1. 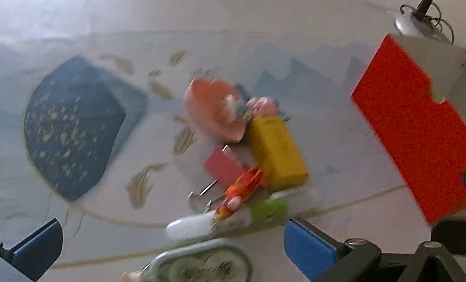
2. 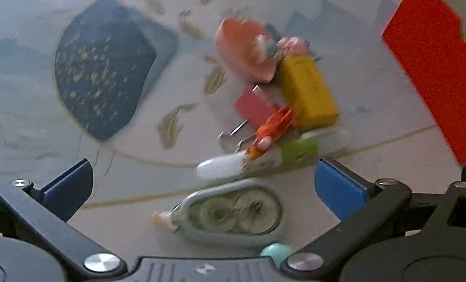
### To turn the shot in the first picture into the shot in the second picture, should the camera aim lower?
Yes

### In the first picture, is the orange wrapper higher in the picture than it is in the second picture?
No

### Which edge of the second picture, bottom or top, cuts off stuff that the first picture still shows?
Top

